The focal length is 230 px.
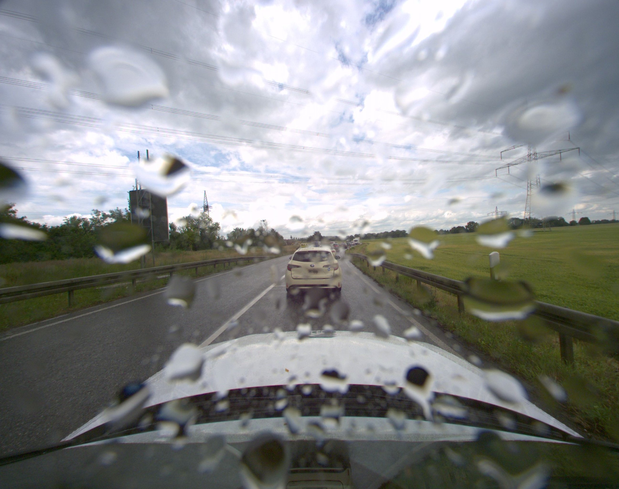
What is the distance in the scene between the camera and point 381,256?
31.1 metres

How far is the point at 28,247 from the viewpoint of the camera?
107 ft

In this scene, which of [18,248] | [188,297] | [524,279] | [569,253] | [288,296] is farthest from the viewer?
[18,248]

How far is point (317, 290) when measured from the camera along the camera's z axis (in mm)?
7151

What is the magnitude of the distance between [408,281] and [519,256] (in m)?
22.7

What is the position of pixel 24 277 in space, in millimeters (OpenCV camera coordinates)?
(-13293, 1571, 10619)

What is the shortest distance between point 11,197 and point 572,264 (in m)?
34.9

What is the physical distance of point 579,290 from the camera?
33.1 ft

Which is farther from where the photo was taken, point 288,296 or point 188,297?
point 188,297

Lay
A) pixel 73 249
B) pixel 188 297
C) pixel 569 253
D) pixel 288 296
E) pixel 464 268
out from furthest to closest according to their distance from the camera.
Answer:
pixel 73 249 > pixel 569 253 > pixel 464 268 > pixel 188 297 > pixel 288 296

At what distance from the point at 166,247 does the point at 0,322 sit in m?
64.6

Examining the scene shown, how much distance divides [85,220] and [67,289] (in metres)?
60.5

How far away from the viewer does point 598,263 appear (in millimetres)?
16423

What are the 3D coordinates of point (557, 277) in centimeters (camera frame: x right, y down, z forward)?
(1353, 188, 1285)

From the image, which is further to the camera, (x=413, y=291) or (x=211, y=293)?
(x=211, y=293)

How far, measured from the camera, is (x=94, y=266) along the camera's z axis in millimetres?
14688

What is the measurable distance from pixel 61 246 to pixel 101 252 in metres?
4.13

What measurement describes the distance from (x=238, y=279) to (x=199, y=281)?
1.65 meters

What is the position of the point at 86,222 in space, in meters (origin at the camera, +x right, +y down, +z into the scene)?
(-45.84, -4.12, 46.59)

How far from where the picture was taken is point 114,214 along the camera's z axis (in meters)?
47.1

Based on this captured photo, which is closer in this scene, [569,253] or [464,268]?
[464,268]

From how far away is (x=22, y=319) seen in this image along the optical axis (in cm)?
503

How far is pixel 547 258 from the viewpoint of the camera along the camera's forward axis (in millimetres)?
20767
